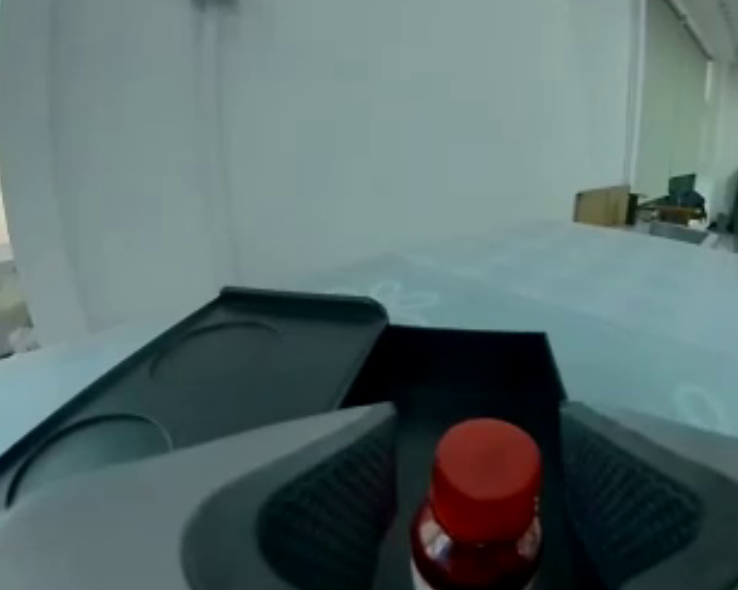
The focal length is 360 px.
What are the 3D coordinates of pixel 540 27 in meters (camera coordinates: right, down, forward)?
(0.520, -0.892, 0.893)

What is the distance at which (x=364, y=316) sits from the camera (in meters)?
0.255

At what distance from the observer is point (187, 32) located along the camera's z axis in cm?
52.0

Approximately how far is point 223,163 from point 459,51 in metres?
0.641

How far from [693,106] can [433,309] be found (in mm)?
4318

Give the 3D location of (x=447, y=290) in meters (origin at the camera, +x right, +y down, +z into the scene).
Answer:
(0.097, -0.005, 0.447)

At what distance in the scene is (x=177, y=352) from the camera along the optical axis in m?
0.236

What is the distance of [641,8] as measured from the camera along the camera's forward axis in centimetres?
112.6

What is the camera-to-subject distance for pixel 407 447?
0.749ft

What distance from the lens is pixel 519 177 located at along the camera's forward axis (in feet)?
3.499

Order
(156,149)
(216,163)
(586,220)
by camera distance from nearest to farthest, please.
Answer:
(156,149)
(216,163)
(586,220)

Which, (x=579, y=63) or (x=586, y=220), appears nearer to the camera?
(x=579, y=63)

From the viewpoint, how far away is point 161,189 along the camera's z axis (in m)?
0.601

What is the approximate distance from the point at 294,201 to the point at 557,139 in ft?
3.278

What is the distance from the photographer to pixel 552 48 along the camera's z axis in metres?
0.955

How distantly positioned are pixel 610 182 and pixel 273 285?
165.3 cm

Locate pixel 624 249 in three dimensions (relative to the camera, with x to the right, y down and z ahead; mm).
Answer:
(438, -68, 516)

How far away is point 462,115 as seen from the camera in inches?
34.05

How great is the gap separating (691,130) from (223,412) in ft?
14.896

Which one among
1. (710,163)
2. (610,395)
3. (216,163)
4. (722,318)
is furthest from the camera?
(710,163)

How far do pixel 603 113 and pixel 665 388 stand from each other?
5.196 ft

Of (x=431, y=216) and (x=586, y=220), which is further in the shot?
(x=586, y=220)
